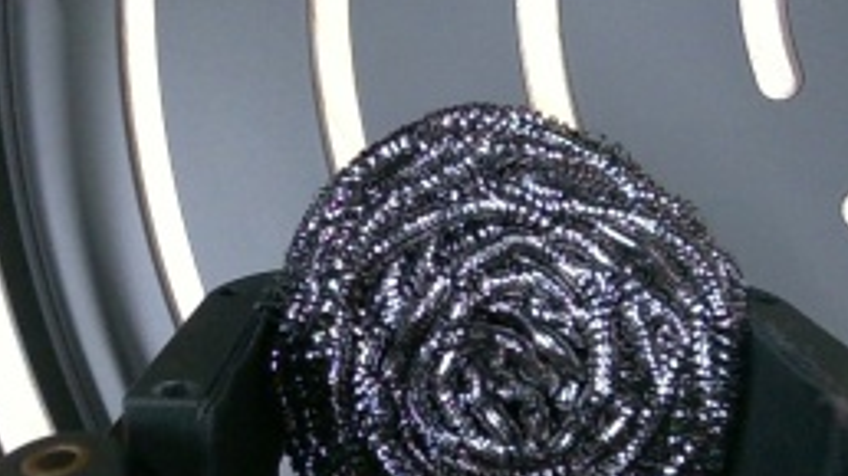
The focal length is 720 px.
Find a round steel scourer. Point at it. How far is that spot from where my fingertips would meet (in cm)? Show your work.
Where the fingertips would meet: pixel (472, 310), depth: about 11.2 cm
Round steel scourer: pixel (511, 326), depth: about 6.7 cm
Forward = object depth - fingertip depth = 6.7 - 11.2 = -4.5 cm
Right of the fingertips: about 0.0 cm
Down from the fingertips: about -0.1 cm
Total distance = sqrt(forward^2 + right^2 + down^2) = sqrt((-4.5)^2 + 0.0^2 + (-0.1)^2) = 4.5 cm
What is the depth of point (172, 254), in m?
0.147
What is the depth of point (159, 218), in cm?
14.7
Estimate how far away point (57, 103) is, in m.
0.148
